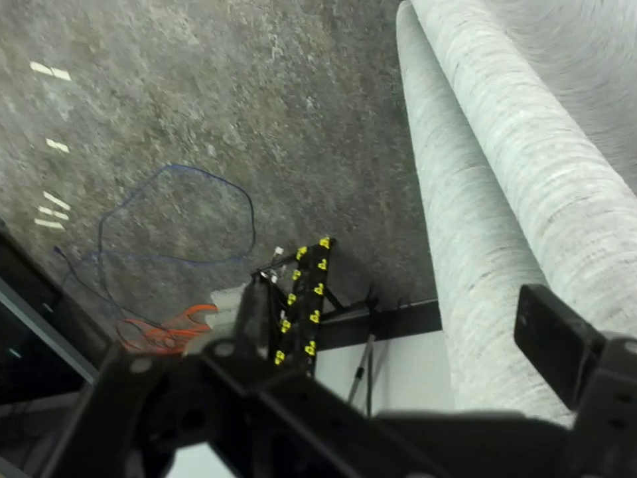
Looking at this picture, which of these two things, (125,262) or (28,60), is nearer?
(28,60)

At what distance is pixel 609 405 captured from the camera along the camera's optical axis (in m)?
0.092

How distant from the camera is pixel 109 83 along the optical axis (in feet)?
5.285

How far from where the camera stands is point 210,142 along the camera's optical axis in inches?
65.83

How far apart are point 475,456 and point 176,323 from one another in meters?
2.395

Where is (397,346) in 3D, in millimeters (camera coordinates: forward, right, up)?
(1779, 286, -391)

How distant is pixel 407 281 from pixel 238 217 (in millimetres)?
691

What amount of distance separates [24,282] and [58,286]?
162mm

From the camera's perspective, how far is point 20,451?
212.7 cm

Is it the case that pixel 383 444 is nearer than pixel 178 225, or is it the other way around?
pixel 383 444

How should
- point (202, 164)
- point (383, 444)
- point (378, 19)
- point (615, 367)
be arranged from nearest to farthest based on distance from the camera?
point (383, 444), point (615, 367), point (378, 19), point (202, 164)

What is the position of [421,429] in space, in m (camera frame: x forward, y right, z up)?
(0.093, 0.019, -0.036)

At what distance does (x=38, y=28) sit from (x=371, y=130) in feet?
3.675

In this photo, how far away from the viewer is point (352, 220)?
5.744ft

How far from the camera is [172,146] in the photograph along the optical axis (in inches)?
67.46

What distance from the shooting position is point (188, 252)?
202.5 centimetres

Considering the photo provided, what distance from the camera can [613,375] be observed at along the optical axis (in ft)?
0.336

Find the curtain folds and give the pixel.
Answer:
[534, 165]
